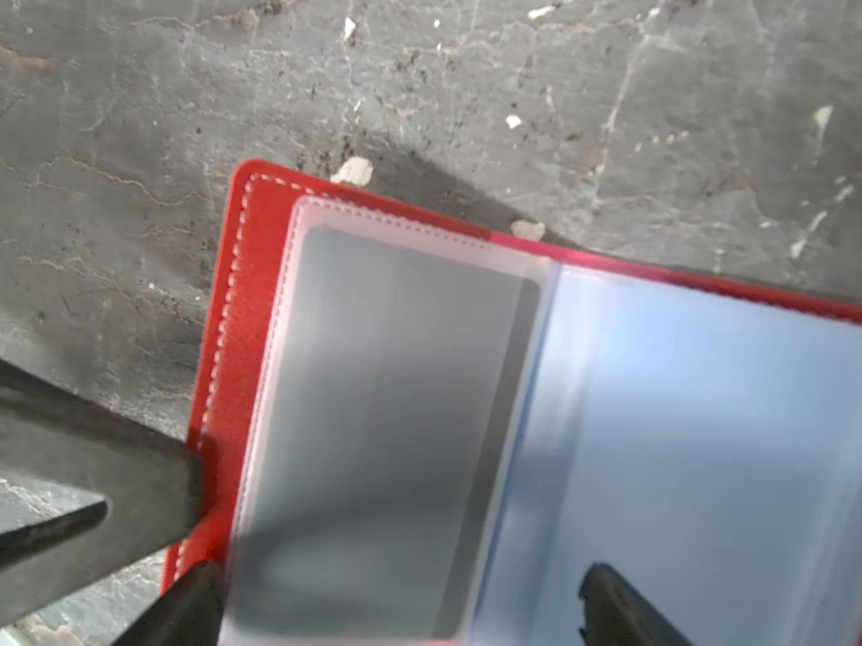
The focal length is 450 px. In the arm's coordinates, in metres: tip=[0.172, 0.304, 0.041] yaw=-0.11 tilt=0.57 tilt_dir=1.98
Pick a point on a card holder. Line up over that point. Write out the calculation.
Card holder: at (261, 257)
Spot straight below the gripper: (410, 564)
Error right in the image ≈ -0.026 m
Error up in the image ≈ 0.064 m
Image right, in the arm's axes = (cos(yaw), sin(yaw)) = (cos(-0.11), sin(-0.11)) = (0.994, -0.110)
Image up, in the arm's axes = (-sin(yaw), cos(yaw)) = (0.110, 0.994)
Move = error right × image right + error up × image up = -0.026 × (0.994, -0.110) + 0.064 × (0.110, 0.994) = (-0.019, 0.066) m
Target = tip + move = (0.172, 0.304) + (-0.019, 0.066) = (0.153, 0.370) m
Length of the move = √((-0.019)² + 0.066²) = 0.069 m
Lined up before moving (within 0.02 m)? 0.069 ≥ 0.02, so no
